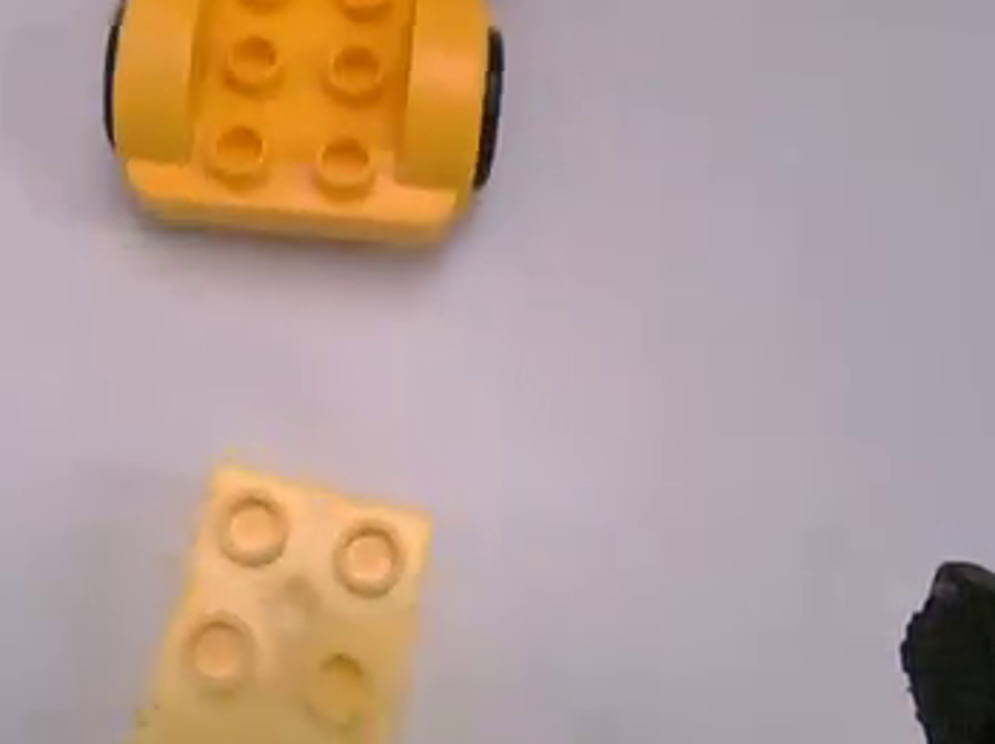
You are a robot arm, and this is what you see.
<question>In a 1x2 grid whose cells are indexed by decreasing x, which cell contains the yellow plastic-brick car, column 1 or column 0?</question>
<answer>Column 1.</answer>
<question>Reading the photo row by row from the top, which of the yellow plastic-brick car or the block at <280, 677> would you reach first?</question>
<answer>The yellow plastic-brick car.</answer>
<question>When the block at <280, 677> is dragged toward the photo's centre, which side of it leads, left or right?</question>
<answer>Right.</answer>
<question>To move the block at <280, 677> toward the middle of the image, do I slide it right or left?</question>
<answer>Right.</answer>
